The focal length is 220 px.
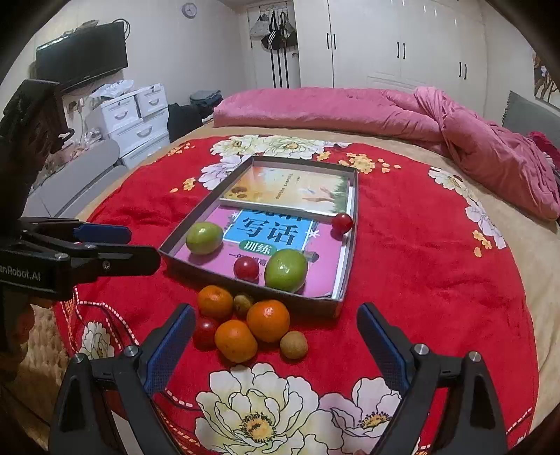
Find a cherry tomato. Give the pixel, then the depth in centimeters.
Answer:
(205, 333), 19.2 centimeters

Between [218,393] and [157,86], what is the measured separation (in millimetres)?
1803

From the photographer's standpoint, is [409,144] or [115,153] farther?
[115,153]

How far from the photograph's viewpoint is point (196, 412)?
0.144 m

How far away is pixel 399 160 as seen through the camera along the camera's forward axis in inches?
17.04

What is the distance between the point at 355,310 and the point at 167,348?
186 millimetres

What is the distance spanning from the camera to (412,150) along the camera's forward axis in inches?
21.54

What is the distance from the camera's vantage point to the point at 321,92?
2.554 ft

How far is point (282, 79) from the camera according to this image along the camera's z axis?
259.7 cm

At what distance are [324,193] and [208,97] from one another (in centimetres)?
220.7

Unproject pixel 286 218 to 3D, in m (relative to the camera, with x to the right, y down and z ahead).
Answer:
(0.013, -0.040, 0.323)

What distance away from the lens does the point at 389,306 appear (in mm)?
204

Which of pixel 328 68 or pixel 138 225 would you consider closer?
pixel 138 225

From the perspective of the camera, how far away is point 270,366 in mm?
181

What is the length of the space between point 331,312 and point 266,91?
98.2cm

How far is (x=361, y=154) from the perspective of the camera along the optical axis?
1.509ft

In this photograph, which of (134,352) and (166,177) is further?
(166,177)

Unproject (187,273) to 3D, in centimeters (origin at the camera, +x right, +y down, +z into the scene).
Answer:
(-11.2, 3.5, 24.7)
